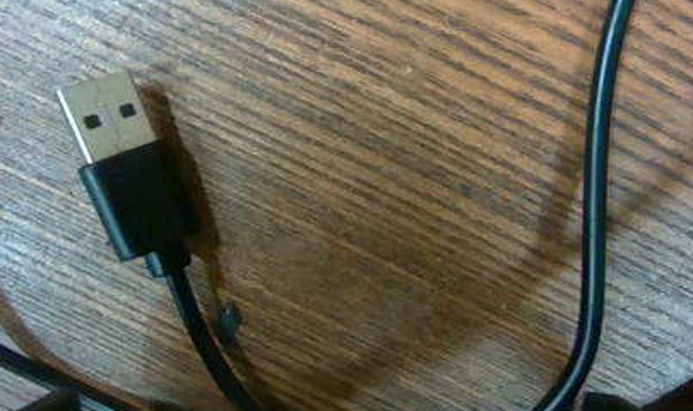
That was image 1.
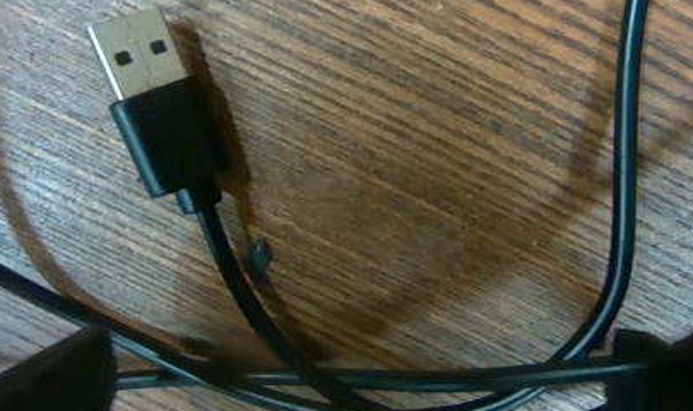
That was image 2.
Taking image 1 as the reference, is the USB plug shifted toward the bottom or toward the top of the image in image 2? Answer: Toward the top.
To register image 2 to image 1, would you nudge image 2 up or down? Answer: Down.
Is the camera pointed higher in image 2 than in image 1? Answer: No.
